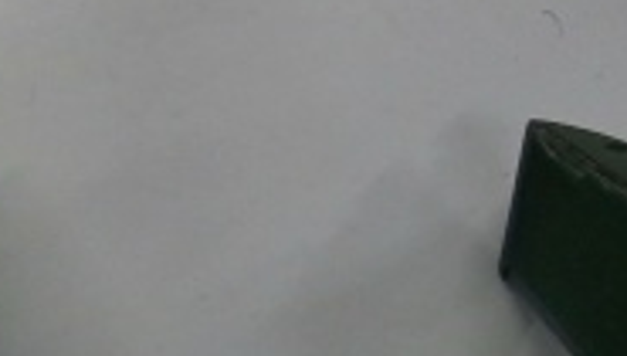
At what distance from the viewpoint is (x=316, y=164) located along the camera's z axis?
0.116 meters

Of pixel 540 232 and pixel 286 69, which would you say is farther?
pixel 286 69

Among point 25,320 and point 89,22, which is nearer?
point 25,320

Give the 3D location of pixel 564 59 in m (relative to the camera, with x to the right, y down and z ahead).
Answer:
(0.041, -0.020, 0.133)

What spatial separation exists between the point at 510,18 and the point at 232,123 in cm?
5.3

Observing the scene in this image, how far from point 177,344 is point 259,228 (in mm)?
21

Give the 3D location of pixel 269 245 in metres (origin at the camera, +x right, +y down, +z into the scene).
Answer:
(-0.007, 0.010, 0.109)

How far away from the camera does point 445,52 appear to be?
13.0 cm

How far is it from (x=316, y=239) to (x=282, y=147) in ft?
0.052

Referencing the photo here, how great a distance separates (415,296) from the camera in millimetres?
110

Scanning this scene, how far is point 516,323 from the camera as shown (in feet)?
0.364

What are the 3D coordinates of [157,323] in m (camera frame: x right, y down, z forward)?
(-0.022, 0.020, 0.100)

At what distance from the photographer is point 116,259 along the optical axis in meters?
0.103

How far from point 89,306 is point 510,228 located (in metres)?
0.058

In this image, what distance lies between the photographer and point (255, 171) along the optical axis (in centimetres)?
11.3

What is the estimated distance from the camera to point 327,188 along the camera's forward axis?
11.4 cm

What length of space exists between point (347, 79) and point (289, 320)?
4.2 centimetres

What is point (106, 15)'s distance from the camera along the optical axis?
121 millimetres

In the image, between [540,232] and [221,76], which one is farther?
[221,76]

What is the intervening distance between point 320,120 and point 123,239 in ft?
0.120

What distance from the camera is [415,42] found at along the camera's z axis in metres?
0.129
